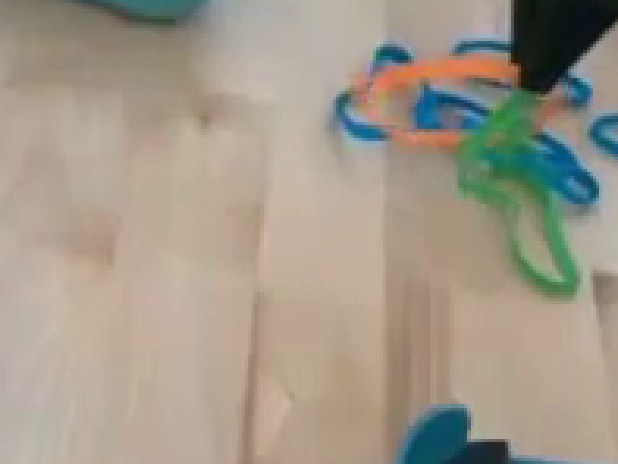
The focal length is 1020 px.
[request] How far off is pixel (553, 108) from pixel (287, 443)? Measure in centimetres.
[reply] Somewhere around 24.6 cm.
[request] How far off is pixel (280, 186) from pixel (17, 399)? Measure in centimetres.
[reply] Somewhere around 13.2 cm.
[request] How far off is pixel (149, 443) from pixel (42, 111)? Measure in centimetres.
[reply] Somewhere around 13.8 cm.
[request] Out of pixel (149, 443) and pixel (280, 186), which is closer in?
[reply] Pixel (149, 443).
